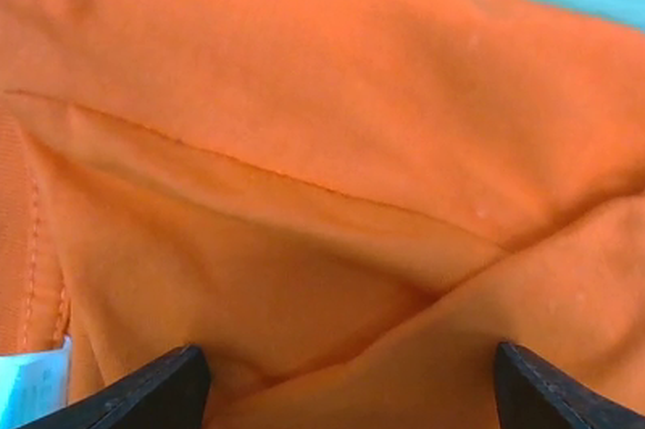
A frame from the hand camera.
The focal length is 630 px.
(1) Where should a robot be, left or right of the white label near column 26, row 384, to pull it away from the side edge of the picture it's nearest? Format: JSON
Solution: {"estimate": "right"}
(2) A gripper heading camera-right to come level with the white label near column 26, row 384 halts here. Which error is this, stopped short or overshot? Format: JSON
Solution: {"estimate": "overshot"}
